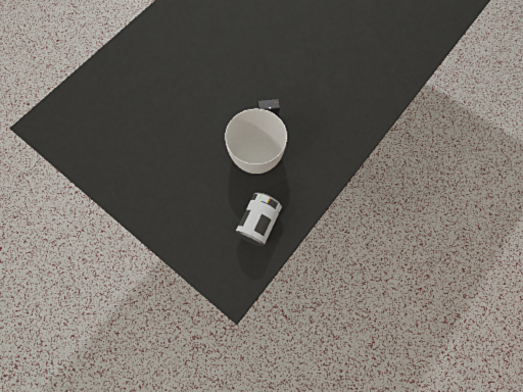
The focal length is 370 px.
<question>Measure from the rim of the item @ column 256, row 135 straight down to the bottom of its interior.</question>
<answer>4.0 inches</answer>
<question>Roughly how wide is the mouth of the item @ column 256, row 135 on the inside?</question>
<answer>5.7 inches</answer>
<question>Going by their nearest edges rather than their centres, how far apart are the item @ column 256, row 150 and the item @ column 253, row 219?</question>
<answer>2.1 inches</answer>
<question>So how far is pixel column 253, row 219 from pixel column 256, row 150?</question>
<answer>8.6 inches</answer>
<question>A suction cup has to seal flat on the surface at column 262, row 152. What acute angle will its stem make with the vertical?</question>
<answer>0 deg</answer>
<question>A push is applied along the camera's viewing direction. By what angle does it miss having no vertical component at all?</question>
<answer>72 deg</answer>
